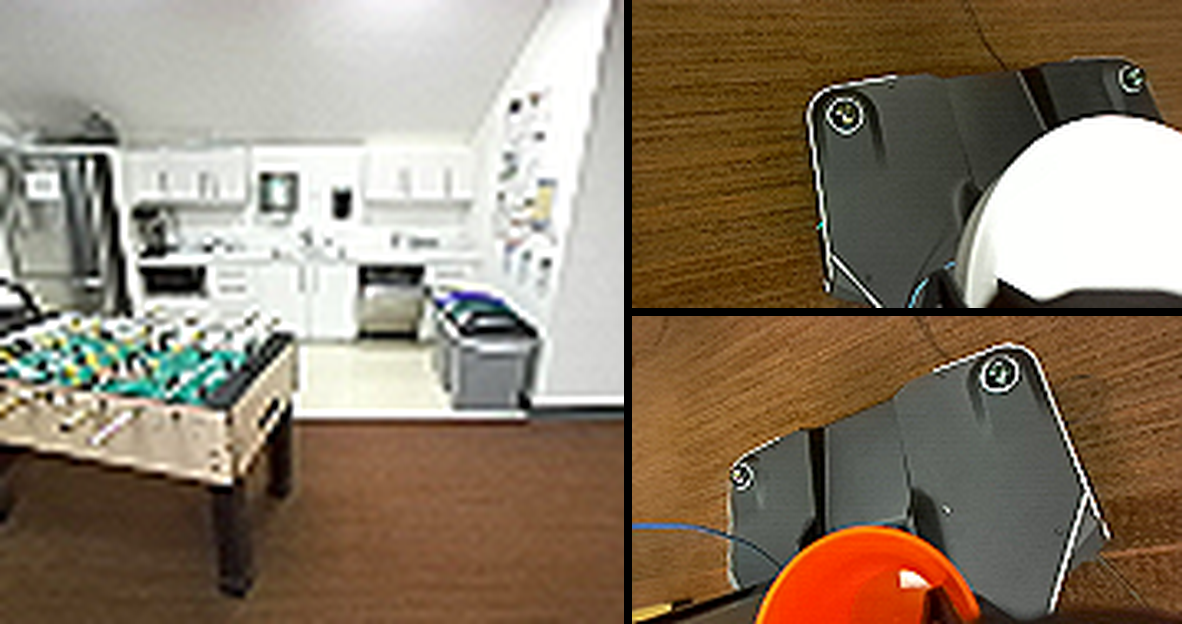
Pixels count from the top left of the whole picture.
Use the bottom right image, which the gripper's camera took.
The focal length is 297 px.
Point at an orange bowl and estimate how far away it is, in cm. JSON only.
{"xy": [853, 570], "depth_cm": 15.2}
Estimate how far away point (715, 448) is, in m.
0.96
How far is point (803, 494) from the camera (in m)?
0.56
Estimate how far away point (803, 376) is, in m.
0.81
